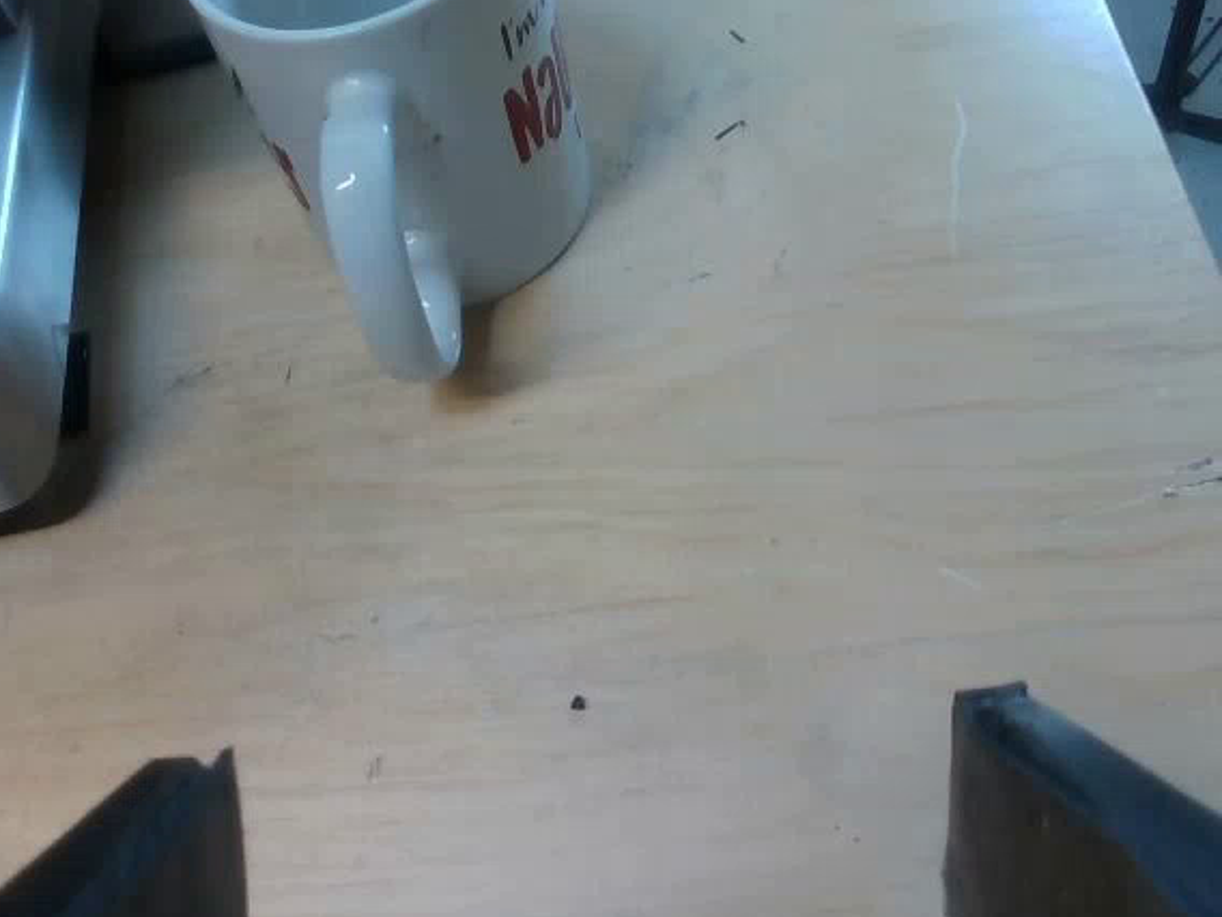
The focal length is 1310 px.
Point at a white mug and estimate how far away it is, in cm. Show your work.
Position in the image: (411, 102)
Endpoints: (293, 190), (562, 49)
Size in pixels = √((562 - 293)² + (190 - 49)²) = 304 px
Physical size ≈ 7.2 cm
Depth = focal length × physical size / size in pixels = 1310 × 7.2 / 304 = 31.0 cm
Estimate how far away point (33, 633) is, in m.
0.324
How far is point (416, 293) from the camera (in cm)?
28.3
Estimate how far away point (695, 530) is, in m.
0.302
